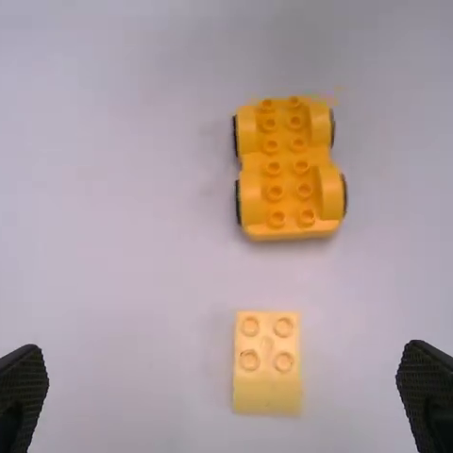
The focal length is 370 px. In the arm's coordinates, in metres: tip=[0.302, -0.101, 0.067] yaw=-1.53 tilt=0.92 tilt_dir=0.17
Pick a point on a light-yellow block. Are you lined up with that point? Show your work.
Light-yellow block: at (267, 362)
Where the gripper would land if lowered straight down: (255, 382)
Offset right in the picture ≈ 0.006 m
Offset up in the picture ≈ 0.008 m
Picture right, in the arm's axes = (cos(yaw), sin(yaw)) = (cos(-1.53), sin(-1.53)) = (0.041, -0.999)
Picture up, in the arm's axes = (-sin(yaw), cos(yaw)) = (0.999, 0.041)
Move = offset right × picture right + offset up × picture up = 0.006 × (0.041, -0.999) + 0.008 × (0.999, 0.041) = (0.008, -0.006) m
Target = tip + move = (0.302, -0.101) + (0.008, -0.006) = (0.310, -0.107) m
Distance to move = √(0.008² + (-0.006)²) = 0.010 m
Lined up (within 0.02 m)? 0.010 < 0.02, so yes
